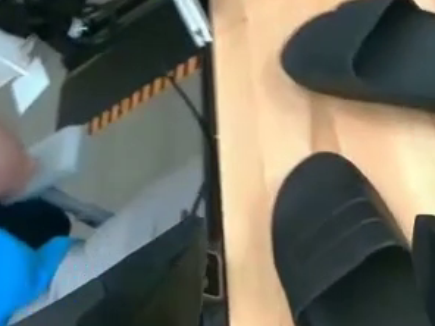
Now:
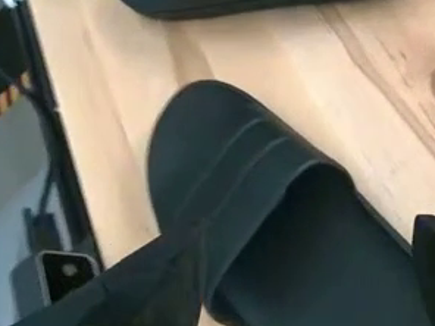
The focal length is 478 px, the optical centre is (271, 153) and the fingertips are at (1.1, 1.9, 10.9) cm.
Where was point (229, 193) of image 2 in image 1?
[328, 248]
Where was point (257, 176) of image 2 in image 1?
[351, 241]
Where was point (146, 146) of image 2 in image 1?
[276, 192]
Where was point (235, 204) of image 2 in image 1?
[331, 258]
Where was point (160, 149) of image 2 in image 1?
[286, 198]
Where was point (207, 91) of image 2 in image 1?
[331, 162]
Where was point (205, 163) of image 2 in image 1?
[315, 219]
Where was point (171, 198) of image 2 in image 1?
[286, 236]
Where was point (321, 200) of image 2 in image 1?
[393, 267]
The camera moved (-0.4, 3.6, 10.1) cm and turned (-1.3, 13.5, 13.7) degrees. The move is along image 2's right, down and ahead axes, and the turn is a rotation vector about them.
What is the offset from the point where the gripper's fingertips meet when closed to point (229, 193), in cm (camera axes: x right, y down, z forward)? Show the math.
Same point in image 1: (328, 248)
Lens distortion: small
Corrected for the turn = (328, 248) rotated by (1.3, -13.5, -13.7) degrees = (235, 234)
Parallax in y = 234 - 193 = 41 px
Pixels from centre = 234 - 153 = 81 px
Depth = (focal length * move down - pixels from centre * move ahead) / parallax = (478 * 3.6 - 81 * 10.1) / 41 = (1720.8 - 818.1) / 41 = 902.7 / 41 = 22.0 cm
Right of the camera = (x - centre x) * depth / focal length = (229 - 271) * 22.0 / 478 = -1.9 cm
Down from the camera = (y - centre y) * depth / focal length = (193 - 153) * 22.0 / 478 = 1.8 cm
From the fingertips = (right, down, depth) - fingertips = (-1.9, 1.8, 22.0) - (1.1, 1.9, 10.9) = (-3.0, -0.1, 11.1) cm
Would the fingertips close on that exact spot? no
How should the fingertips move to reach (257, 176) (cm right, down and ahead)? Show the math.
Same point in image 1: (351, 241)
Lens distortion: small
Corrected for the turn = (351, 241) rotated by (1.3, -13.5, -13.7) degrees = (255, 221)
Parallax in y = 221 - 176 = 45 px
Pixels from centre = 221 - 153 = 68 px
Depth = (focal length * move down - pixels from centre * move ahead) / parallax = (478 * 3.6 - 68 * 10.1) / 45 = (1720.8 - 686.8) / 45 = 1034 / 45 = 23.0 cm
Right of the camera = (x - centre x) * depth / focal length = (257 - 271) * 23.0 / 478 = -0.7 cm
Down from the camera = (y - centre y) * depth / focal length = (176 - 153) * 23.0 / 478 = 1.1 cm
From the fingertips = (right, down, depth) - fingertips = (-0.7, 1.1, 23.0) - (1.1, 1.9, 10.9) = (-1.8, -0.8, 12.1) cm
Would the fingertips close on that exact spot? no
